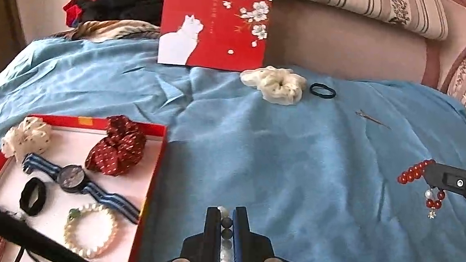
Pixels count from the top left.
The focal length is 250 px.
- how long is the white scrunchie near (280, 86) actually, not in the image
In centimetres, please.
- ~12.2 centimetres
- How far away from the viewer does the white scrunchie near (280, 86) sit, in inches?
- ~18.5 inches
